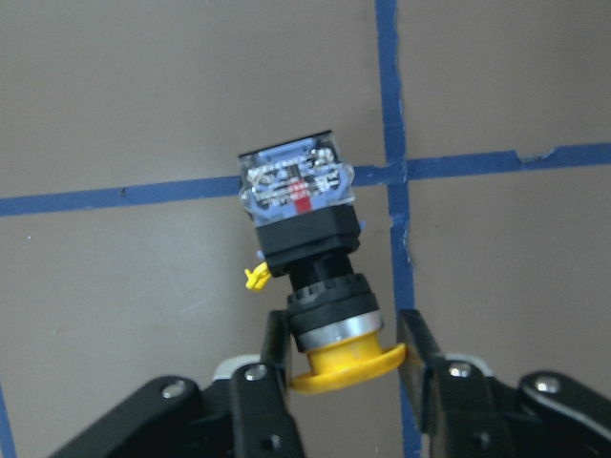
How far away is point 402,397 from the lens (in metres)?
0.213

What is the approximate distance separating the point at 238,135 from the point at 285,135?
0.023 metres

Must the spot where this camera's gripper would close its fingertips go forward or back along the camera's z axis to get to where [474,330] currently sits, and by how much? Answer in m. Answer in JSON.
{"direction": "forward", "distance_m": 0.040}

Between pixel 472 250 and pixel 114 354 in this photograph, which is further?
pixel 114 354

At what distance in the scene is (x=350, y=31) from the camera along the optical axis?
198 millimetres

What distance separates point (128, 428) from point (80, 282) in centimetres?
15.6

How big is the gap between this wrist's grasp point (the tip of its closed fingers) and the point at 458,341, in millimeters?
69

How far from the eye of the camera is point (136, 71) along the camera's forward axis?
0.211m

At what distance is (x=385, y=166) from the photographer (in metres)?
0.202

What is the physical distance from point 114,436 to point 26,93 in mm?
197

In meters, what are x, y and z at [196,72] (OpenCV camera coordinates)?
(-0.054, -0.072, 0.208)

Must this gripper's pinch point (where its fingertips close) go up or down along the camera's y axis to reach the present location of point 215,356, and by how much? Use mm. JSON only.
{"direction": "down", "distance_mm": 25}

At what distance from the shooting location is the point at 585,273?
0.198 metres

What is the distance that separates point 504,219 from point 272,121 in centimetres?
11.4

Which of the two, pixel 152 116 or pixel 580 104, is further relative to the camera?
pixel 152 116

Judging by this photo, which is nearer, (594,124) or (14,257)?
(594,124)

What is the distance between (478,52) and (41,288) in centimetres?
23.9

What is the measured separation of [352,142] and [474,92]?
57mm

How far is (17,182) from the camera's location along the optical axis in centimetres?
22.4

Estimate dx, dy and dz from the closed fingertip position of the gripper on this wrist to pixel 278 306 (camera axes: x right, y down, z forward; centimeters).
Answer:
(-2.8, -0.1, 5.4)

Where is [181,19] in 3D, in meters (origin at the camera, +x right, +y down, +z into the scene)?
(-0.061, -0.097, 0.206)

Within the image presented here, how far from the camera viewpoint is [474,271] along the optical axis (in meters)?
0.203

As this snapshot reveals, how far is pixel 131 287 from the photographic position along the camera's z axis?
22.2 centimetres

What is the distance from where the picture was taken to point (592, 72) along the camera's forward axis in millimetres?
189

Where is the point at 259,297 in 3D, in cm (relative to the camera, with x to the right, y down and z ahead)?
(-2.6, 3.3, 21.4)
